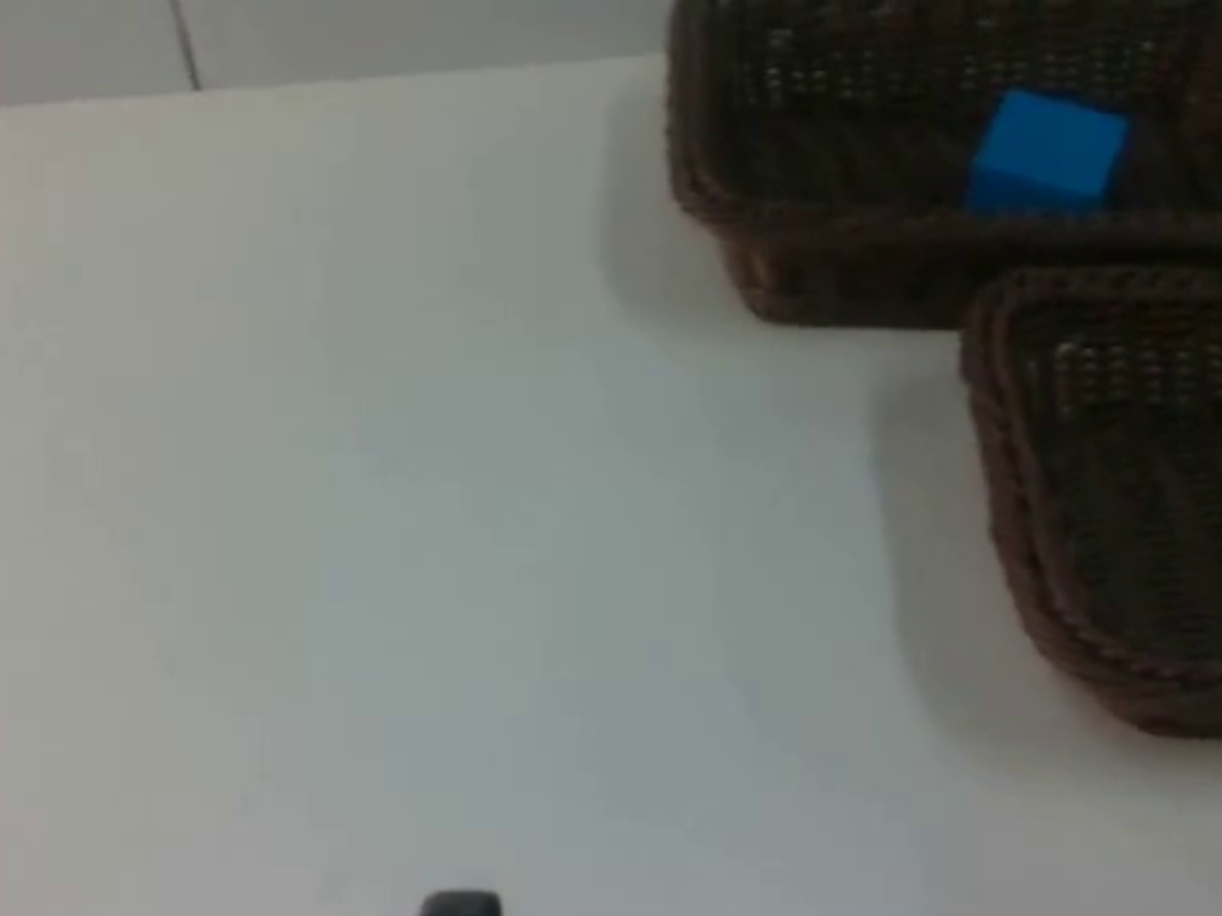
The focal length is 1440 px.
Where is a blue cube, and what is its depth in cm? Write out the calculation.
Position in the image: (1046, 151)
Endpoints: (978, 148), (1115, 171)
Apparent size = sqrt((1115 - 978)^2 + (171 - 148)^2) = 139 px
Physical size: about 5.2 cm
Depth = focal length * physical size / apparent size = 1440 * 5.2 / 139 = 53.9 cm
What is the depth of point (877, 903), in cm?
43.2
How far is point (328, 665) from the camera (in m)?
0.495
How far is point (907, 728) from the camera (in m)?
0.473
